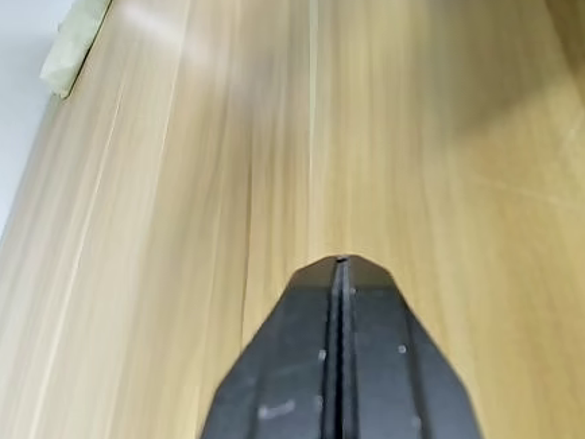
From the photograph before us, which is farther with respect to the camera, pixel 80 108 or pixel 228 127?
pixel 80 108

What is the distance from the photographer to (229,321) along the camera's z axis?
0.634 ft

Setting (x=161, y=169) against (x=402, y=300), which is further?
(x=161, y=169)

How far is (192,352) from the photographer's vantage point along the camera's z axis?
0.683 feet

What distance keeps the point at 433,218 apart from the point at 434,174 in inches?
0.61

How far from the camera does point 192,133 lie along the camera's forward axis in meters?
0.29

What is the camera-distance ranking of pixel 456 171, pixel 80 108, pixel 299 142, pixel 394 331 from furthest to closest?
pixel 80 108, pixel 299 142, pixel 456 171, pixel 394 331

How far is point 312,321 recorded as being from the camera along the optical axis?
0.07m

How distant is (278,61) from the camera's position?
23.3cm

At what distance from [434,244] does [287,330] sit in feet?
0.25

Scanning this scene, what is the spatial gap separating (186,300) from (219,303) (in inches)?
1.26

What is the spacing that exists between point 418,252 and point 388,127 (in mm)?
53

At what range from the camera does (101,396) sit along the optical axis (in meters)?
0.27

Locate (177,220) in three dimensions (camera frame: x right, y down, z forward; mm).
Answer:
(-73, 0, 269)

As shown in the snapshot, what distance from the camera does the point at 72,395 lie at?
1.002 feet

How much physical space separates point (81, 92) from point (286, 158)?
1.726 ft

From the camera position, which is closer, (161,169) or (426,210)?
(426,210)

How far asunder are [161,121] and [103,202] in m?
0.10

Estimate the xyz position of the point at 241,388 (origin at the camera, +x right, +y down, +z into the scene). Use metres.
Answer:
(-0.007, 0.025, 0.061)

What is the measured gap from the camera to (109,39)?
57.5cm

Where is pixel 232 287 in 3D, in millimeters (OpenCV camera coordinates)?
(-28, 33, 200)

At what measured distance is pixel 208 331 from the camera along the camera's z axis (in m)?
0.20

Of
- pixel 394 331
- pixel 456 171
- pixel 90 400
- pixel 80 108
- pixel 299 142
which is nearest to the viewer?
pixel 394 331
